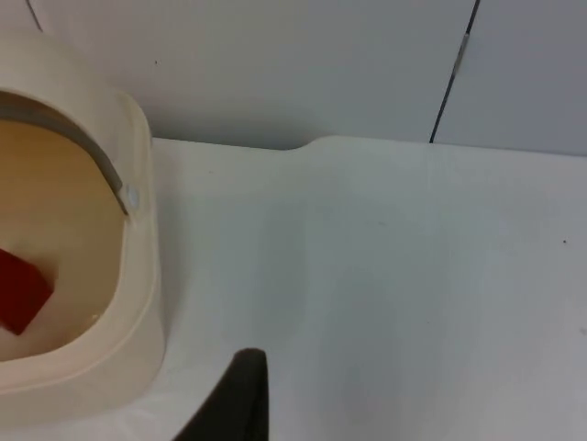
The camera depth at pixel x=294, y=107 is 59.2cm.
The camera sees the box seen at x=138, y=275 at a depth of 37.5cm.
Of pixel x=492, y=336 and pixel x=77, y=137, the camera is closer to pixel x=77, y=137.
The direct distance between the box seen at x=138, y=275 and the red block seen at x=17, y=290 works out to 15.8cm.
Measured from the camera, the farther of the red block seen at x=17, y=290 and pixel x=195, y=225 is pixel x=195, y=225.
Between pixel x=559, y=400 and pixel x=390, y=115, the one that lies farther from the camera is pixel x=390, y=115.
